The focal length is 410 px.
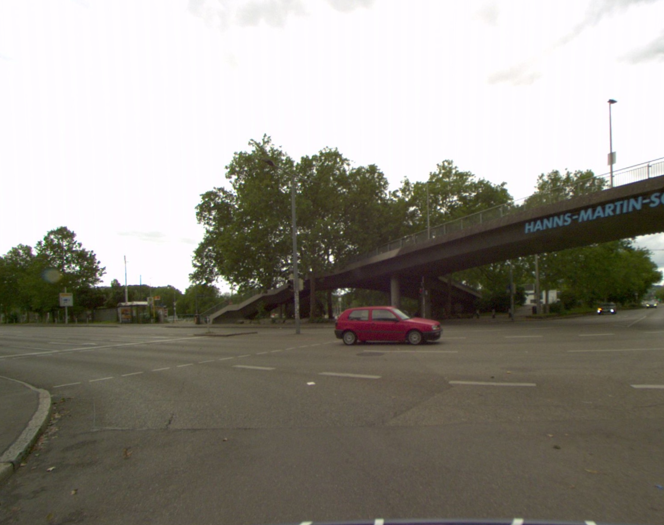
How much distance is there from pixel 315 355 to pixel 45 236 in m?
67.2

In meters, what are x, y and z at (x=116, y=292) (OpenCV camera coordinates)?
(-28.38, 4.40, 59.32)

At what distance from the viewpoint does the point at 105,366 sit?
43.7 feet

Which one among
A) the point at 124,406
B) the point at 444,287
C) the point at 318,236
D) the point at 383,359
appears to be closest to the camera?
the point at 124,406

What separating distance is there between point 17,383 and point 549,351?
13.8m

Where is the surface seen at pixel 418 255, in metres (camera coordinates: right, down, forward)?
(6.76, -0.49, 30.95)

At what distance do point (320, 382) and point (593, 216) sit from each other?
17492mm

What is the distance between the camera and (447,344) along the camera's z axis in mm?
13296

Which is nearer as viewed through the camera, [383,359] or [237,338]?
[383,359]

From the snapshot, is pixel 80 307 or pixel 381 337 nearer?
pixel 381 337

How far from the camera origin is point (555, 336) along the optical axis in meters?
14.4

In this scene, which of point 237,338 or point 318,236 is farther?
point 318,236

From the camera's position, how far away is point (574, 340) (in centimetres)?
1275

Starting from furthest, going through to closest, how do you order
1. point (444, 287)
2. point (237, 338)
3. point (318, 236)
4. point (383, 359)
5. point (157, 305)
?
point (157, 305) > point (444, 287) > point (318, 236) > point (237, 338) > point (383, 359)

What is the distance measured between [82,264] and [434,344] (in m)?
66.0

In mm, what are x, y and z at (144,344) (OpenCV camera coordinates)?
(-8748, 4025, 20511)

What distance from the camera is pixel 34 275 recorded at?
216 feet

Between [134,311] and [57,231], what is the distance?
2091 centimetres

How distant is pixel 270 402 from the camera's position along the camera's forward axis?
282 inches

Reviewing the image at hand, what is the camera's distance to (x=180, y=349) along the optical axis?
17.4 meters

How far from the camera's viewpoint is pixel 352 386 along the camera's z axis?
805 cm

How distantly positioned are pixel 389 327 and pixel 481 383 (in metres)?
7.38

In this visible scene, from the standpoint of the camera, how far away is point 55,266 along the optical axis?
216ft
